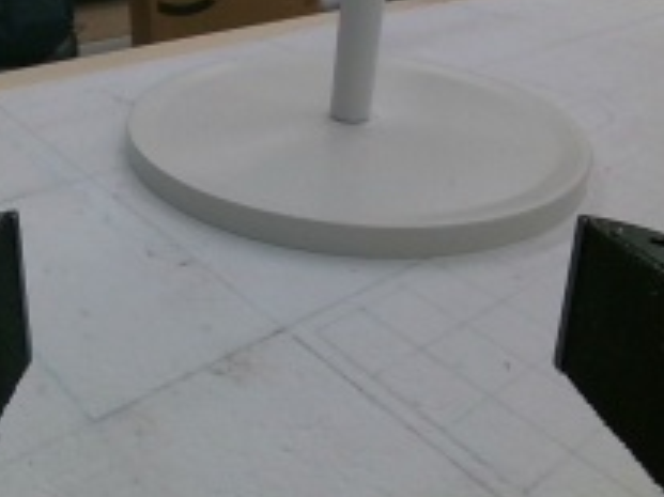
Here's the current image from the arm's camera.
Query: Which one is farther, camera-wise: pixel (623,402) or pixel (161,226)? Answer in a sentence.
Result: Depth comparison of pixel (623,402) and pixel (161,226): the farther is pixel (161,226).
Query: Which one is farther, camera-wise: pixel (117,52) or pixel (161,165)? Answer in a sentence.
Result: Depth comparison of pixel (117,52) and pixel (161,165): the farther is pixel (117,52).
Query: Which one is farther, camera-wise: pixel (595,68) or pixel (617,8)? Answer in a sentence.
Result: Depth comparison of pixel (595,68) and pixel (617,8): the farther is pixel (617,8).
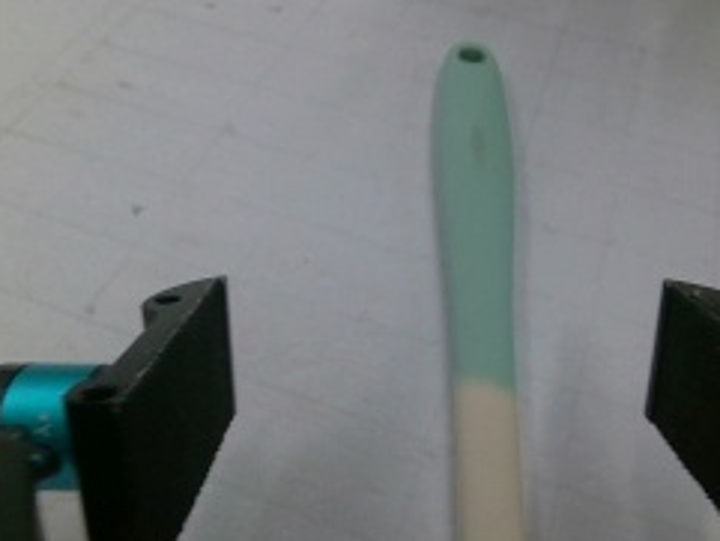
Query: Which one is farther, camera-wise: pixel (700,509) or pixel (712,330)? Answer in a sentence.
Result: Depth comparison of pixel (700,509) and pixel (712,330): the farther is pixel (700,509).
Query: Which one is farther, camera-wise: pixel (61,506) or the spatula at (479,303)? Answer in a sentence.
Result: Depth comparison of pixel (61,506) and the spatula at (479,303): the farther is the spatula at (479,303).
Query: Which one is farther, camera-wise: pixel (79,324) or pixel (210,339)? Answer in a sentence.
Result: Depth comparison of pixel (79,324) and pixel (210,339): the farther is pixel (79,324).
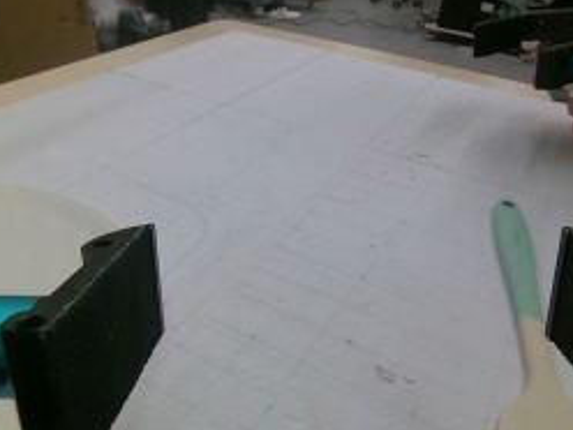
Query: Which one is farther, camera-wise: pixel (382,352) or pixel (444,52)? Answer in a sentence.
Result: Depth comparison of pixel (382,352) and pixel (444,52): the farther is pixel (444,52).
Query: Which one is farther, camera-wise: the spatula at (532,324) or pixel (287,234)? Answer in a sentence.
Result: Depth comparison of the spatula at (532,324) and pixel (287,234): the farther is pixel (287,234).
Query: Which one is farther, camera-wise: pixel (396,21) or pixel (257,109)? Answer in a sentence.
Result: Depth comparison of pixel (396,21) and pixel (257,109): the farther is pixel (396,21).
